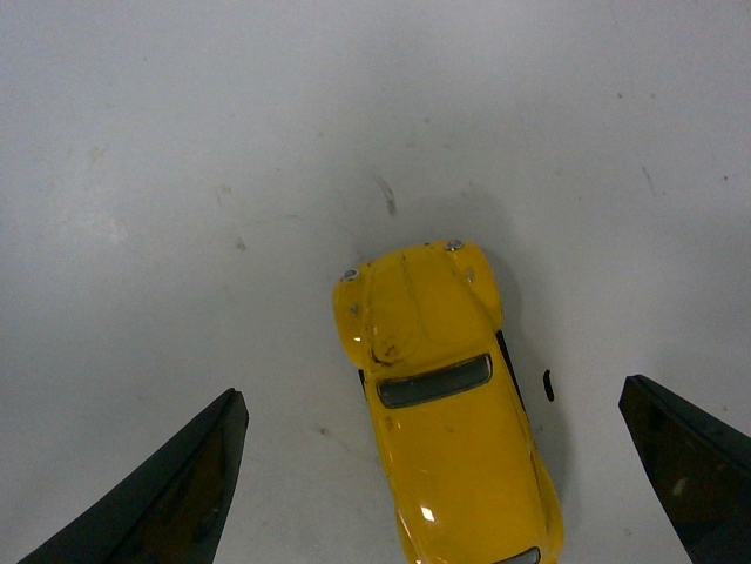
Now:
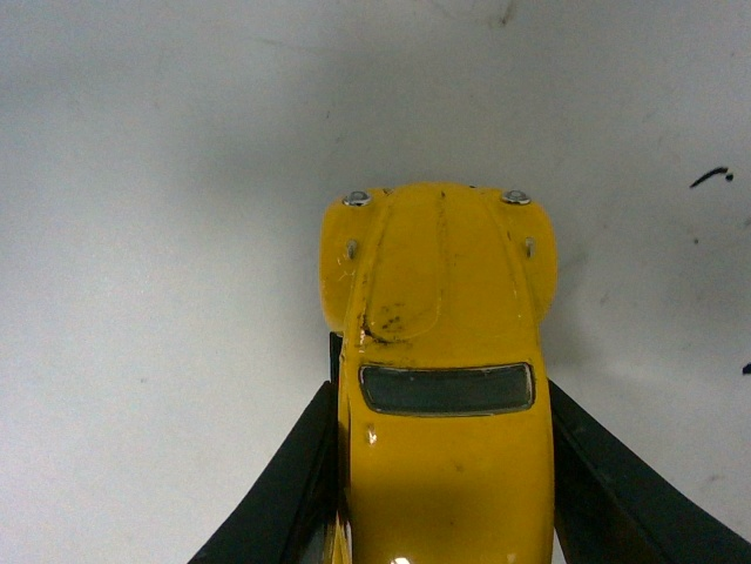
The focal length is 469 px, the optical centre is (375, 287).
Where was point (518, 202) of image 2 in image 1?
moved
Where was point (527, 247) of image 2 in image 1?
moved
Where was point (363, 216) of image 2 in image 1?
moved
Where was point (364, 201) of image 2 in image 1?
moved
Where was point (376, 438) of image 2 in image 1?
moved
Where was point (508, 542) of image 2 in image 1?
moved
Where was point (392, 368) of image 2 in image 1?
moved
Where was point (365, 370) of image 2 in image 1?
moved
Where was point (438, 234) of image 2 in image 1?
moved
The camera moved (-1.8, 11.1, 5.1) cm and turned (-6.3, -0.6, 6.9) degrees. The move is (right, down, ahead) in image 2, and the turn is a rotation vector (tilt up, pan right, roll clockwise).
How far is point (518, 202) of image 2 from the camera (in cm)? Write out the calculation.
Same point in image 1: it moved, so can't triangulate
Estimated depth ≈ 9.0 cm
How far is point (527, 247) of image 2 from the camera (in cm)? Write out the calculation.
Same point in image 1: it moved, so can't triangulate
Estimated depth ≈ 8.7 cm
